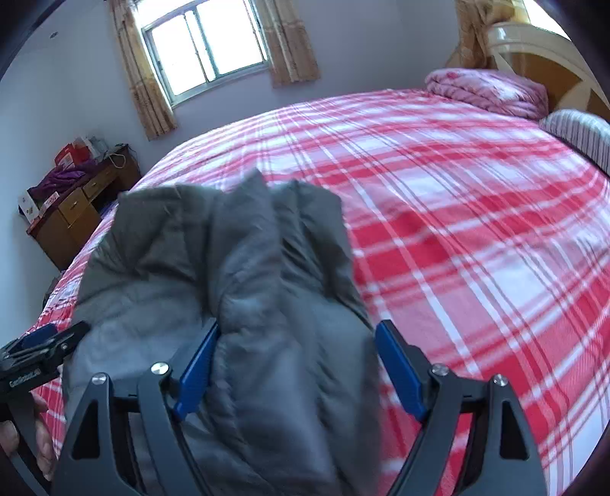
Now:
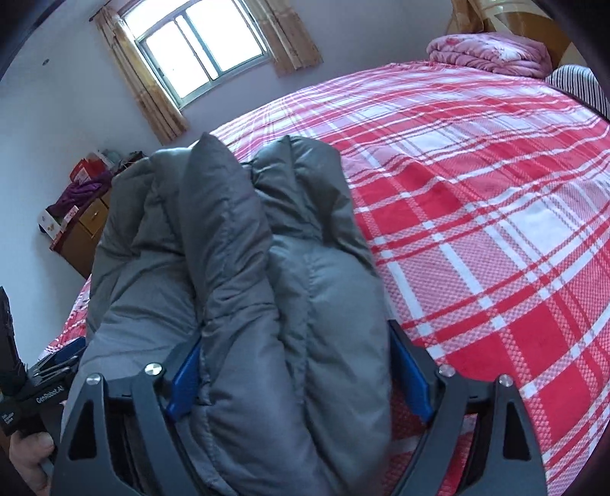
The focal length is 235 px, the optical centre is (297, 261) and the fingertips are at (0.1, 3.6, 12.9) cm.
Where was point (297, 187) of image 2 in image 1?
[304, 239]
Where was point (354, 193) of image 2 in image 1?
[350, 234]
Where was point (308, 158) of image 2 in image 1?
[314, 210]
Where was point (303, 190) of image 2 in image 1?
[308, 243]
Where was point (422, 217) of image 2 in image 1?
[412, 266]
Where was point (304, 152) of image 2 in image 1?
[310, 201]
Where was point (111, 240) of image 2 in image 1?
[111, 257]
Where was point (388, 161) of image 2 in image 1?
[383, 203]
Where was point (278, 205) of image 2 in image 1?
[286, 253]
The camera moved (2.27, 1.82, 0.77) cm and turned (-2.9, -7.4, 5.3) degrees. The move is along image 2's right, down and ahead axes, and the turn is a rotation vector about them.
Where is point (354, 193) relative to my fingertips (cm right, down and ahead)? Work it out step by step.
In image 1: (350, 234)
Lens distortion: too large to triangulate
Depth ≈ 19.8 cm
Right of the camera ≈ 5.1 cm
Down from the camera ≈ -6.0 cm
Offset = (right, down, depth) - fingertips = (5.1, -6.0, 19.8) - (0.1, 3.6, 12.9) = (5.0, -9.6, 6.9) cm
If I closed now, would that point be between the fingertips? no
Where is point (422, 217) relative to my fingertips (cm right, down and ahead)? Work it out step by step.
In image 1: (412, 266)
Lens distortion: too large to triangulate
Depth ≈ 15.0 cm
Right of the camera ≈ 9.0 cm
Down from the camera ≈ -3.1 cm
Offset = (right, down, depth) - fingertips = (9.0, -3.1, 15.0) - (0.1, 3.6, 12.9) = (8.9, -6.7, 2.1) cm
If I closed now, would that point be between the fingertips? no
